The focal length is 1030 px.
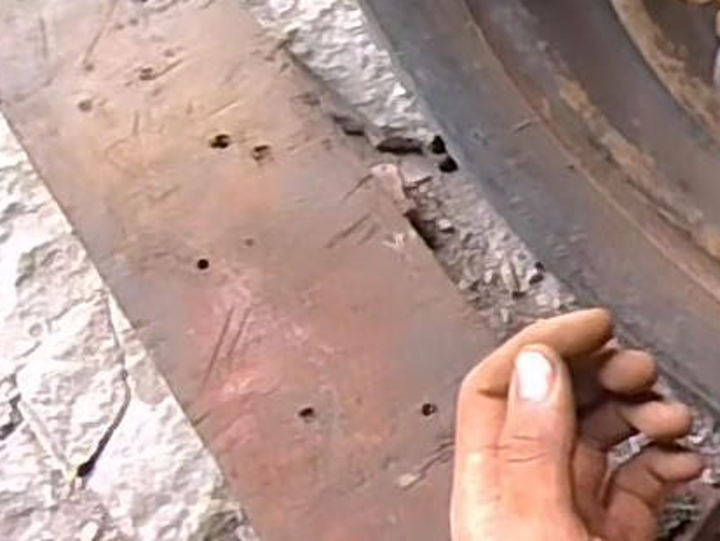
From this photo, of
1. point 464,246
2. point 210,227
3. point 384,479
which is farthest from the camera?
point 464,246

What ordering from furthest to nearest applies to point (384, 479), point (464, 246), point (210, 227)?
1. point (464, 246)
2. point (210, 227)
3. point (384, 479)

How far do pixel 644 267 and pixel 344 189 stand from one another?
0.547 feet

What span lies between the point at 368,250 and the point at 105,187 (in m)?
0.159

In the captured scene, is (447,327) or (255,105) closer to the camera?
(447,327)

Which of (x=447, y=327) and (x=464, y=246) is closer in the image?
(x=447, y=327)

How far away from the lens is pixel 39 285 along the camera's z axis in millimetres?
648

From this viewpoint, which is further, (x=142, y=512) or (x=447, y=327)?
(x=142, y=512)

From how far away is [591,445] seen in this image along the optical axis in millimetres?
351

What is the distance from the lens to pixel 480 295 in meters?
0.665

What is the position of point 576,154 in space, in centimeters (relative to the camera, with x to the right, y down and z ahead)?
(11.3, -6.1, 53.9)

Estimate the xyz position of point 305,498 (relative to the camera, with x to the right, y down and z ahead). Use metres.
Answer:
(-0.027, 0.112, 0.508)

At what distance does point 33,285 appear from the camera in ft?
2.127

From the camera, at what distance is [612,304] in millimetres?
580

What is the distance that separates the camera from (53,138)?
0.604 metres

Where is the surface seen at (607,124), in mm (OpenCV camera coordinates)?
(125, -74, 523)

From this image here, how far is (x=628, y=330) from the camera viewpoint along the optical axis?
0.586 m

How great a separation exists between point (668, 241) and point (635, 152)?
0.049 meters

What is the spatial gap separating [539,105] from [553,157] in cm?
3.2

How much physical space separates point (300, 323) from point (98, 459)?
158mm

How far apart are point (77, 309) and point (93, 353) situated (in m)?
0.030

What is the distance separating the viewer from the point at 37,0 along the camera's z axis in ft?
2.115

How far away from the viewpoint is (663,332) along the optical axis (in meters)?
0.568
